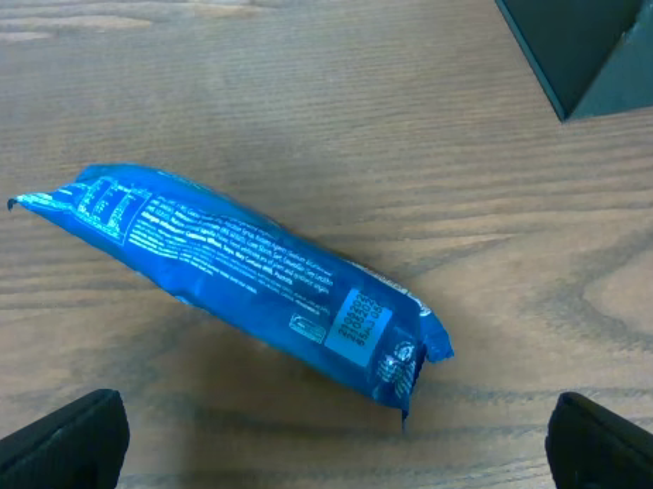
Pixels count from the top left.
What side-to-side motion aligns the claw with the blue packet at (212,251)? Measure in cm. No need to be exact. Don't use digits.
Left: five centimetres.
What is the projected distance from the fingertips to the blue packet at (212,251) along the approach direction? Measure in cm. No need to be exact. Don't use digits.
Nine centimetres.
